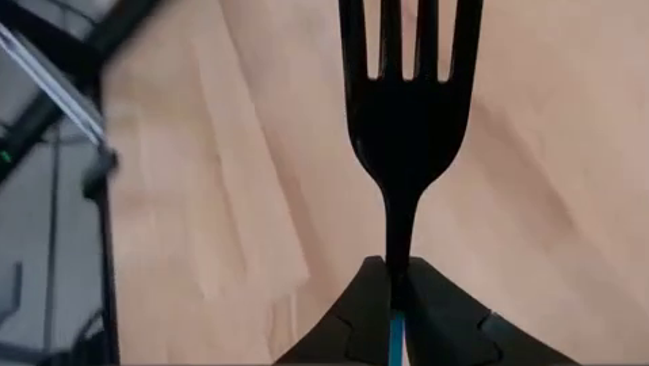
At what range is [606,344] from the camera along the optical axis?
6.45 inches

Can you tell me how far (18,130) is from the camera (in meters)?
0.62

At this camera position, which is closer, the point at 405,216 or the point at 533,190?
the point at 405,216

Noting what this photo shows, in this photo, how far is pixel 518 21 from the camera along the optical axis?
0.24 metres

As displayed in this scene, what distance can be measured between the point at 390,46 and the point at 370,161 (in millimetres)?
22

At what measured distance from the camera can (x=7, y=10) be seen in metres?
0.49

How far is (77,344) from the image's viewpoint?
39.6 centimetres

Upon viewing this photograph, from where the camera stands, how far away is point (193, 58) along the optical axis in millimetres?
445

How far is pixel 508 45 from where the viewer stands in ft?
0.77

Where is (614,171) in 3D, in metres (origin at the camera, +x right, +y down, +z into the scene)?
(0.128, -0.005, 0.183)

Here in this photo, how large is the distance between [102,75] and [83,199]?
0.17 metres

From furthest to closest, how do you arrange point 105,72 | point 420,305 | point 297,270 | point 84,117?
point 105,72
point 84,117
point 297,270
point 420,305

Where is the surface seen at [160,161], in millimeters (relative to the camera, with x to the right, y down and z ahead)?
(-150, -19, 419)

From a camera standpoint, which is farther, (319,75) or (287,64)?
(287,64)

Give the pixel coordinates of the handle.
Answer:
(393, 359)

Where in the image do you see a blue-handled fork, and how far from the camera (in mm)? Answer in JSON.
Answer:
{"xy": [404, 130], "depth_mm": 85}

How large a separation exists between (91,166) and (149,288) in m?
0.20

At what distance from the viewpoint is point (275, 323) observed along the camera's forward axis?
272mm

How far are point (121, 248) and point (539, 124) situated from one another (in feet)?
1.19
